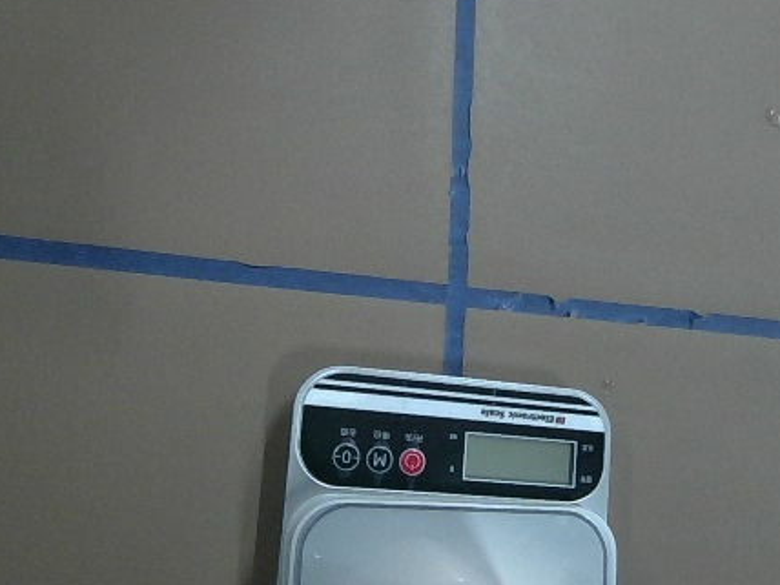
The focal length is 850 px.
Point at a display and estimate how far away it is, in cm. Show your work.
Location: (494, 456)
Endpoints: (465, 456), (573, 463)
Span in the image = √((573 − 465)² + (463 − 456)²) = 108 px
Real span ≈ 5.2 cm
Distance = focal length × real span ÷ span in the image = 850 × 5.2 ÷ 108 = 40.9 cm
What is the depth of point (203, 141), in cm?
38.0
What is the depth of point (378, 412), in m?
0.371
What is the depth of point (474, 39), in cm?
41.9
